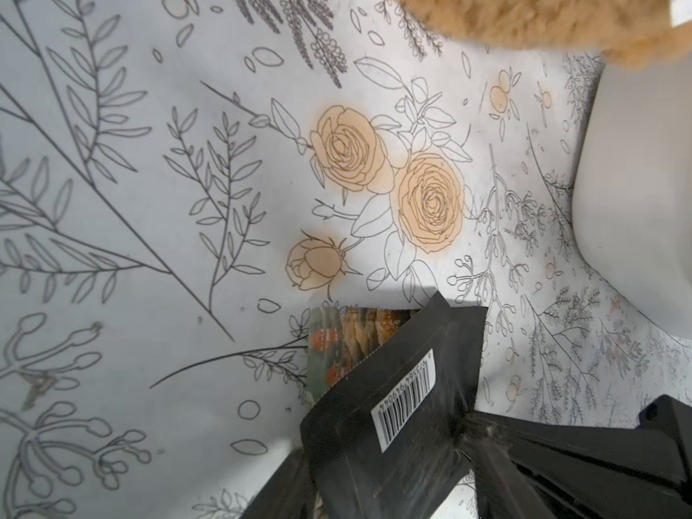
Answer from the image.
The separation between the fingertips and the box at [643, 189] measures 16.4 centimetres.
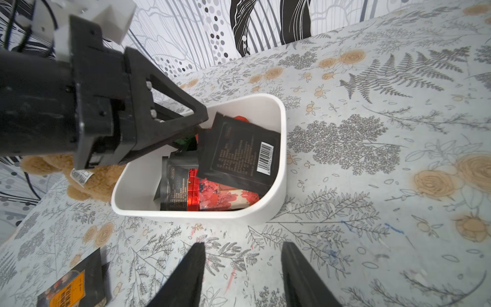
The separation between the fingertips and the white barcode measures 11.2 centimetres.
